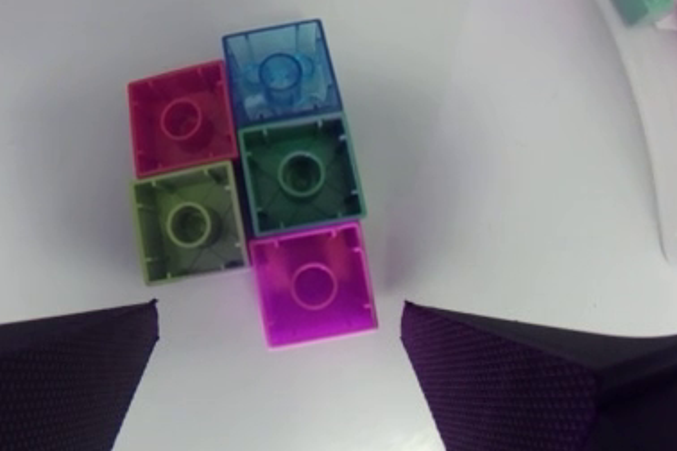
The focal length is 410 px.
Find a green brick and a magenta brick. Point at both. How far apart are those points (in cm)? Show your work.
Green brick: pixel (187, 212), depth ≈ 11.8 cm
Magenta brick: pixel (310, 263), depth ≈ 11.3 cm
Offset in the image plane ≈ 3.9 cm
Depth offset = 11.8 - 11.3 = 0.5 cm
Distance = sqrt(offset in the image plane^2 + depth offset^2) = sqrt(3.9^2 + 0.5^2) = 3.9 cm
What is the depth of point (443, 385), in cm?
8.1
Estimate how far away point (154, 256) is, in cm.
11.6
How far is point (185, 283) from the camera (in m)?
0.134
